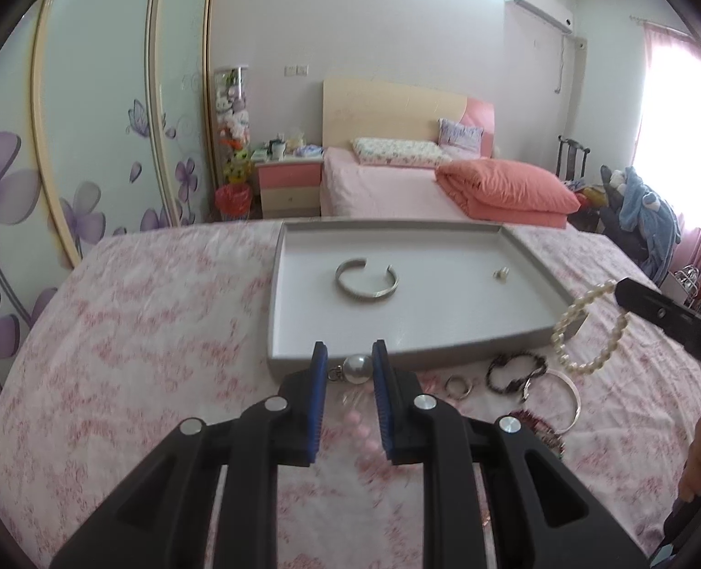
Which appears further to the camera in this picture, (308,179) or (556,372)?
(308,179)

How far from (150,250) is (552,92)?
11.038 ft

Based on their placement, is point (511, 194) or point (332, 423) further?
point (511, 194)

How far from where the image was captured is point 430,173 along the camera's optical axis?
5.430 feet

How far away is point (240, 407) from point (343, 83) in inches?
84.49

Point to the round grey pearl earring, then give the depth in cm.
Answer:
[357, 370], 11.6 cm

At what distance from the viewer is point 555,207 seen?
1.103 m

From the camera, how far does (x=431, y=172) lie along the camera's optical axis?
1688 millimetres

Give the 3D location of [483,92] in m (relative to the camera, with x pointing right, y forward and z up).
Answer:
(1.152, 1.812, 1.665)

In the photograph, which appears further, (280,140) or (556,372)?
(280,140)

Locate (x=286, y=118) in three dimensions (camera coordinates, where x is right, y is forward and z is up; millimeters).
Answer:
(-478, 1810, 1249)

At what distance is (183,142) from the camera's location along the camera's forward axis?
1.331 metres

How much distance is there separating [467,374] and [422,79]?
2.322 meters

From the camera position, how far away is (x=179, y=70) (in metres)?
1.040

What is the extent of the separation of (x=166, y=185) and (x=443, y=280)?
147.1 cm

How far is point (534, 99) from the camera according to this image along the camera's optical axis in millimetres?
1851

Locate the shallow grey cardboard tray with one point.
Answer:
(278, 299)

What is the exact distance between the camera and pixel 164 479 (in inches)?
1.84

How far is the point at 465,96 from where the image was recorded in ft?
5.904
